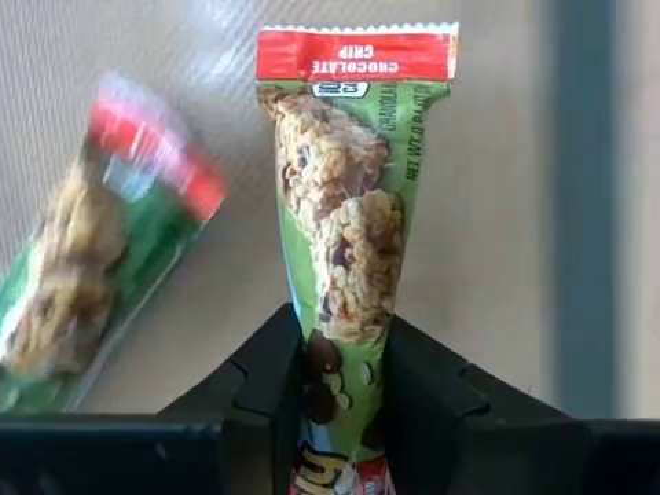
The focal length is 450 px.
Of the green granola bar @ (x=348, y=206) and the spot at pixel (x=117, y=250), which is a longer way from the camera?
the spot at pixel (x=117, y=250)
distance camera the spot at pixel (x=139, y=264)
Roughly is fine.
about 5 inches
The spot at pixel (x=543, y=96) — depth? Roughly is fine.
about 6 inches
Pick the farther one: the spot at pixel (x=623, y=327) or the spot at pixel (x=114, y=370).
the spot at pixel (x=623, y=327)
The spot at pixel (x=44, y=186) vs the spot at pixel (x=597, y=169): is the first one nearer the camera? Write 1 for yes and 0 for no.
1
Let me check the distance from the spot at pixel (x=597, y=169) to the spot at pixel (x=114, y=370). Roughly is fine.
about 6 inches
